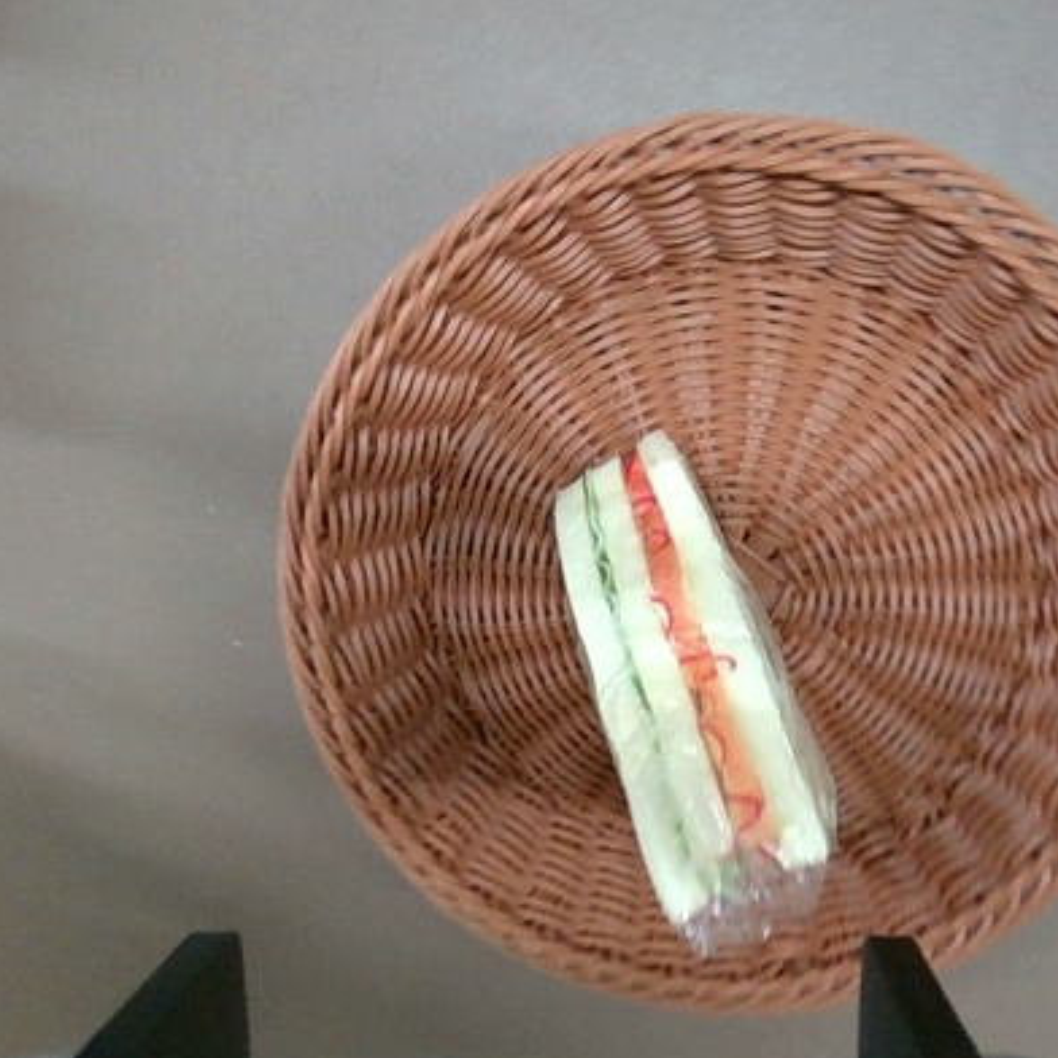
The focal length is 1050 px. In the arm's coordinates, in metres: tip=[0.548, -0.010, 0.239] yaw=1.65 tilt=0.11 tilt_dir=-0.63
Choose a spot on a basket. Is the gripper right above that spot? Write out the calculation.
Basket: pixel (956, 360)
Going straight down, the gripper lands at: (629, 671)
Error right in the picture: about 0.104 m
Error up in the picture: about 0.087 m
Picture right, in the arm's axes = (cos(yaw), sin(yaw)) = (cos(1.65), sin(1.65)) = (-0.079, 0.997)
Picture up, in the arm's axes = (-sin(yaw), cos(yaw)) = (-0.997, -0.079)
Move = error right * picture right + error up * picture up = 0.104 * (-0.079, 0.997) + 0.087 * (-0.997, -0.079) = (-0.095, 0.097) m
Goal = tip + move = (0.548, -0.010) + (-0.095, 0.097) = (0.453, 0.087) m
Distance to move = sqrt((-0.095)^2 + 0.097^2) = 0.136 m
Lined up (within 0.02 m)? 0.136 >= 0.02, so no
